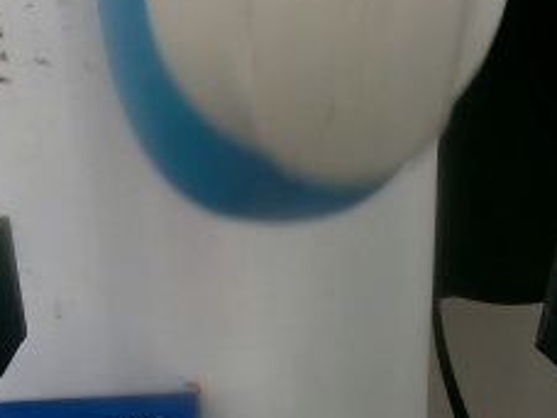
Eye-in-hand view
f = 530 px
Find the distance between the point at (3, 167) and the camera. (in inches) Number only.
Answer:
10.9
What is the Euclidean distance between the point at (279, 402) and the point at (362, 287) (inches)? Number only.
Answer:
3.6
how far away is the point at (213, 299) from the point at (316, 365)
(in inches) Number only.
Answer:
3.0
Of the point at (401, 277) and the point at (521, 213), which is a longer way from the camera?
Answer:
point at (521, 213)
